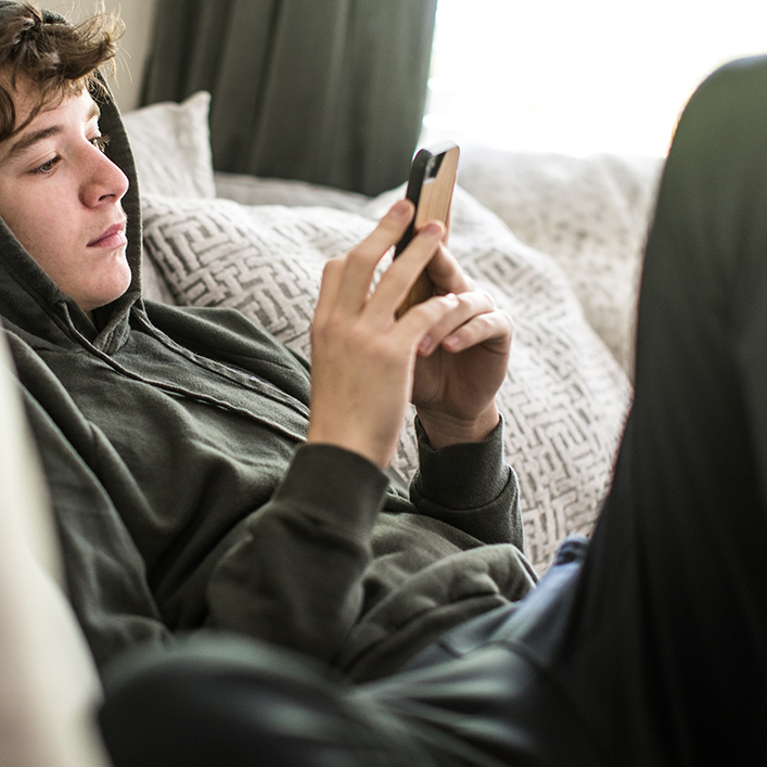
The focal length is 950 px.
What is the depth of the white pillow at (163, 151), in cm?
168.6
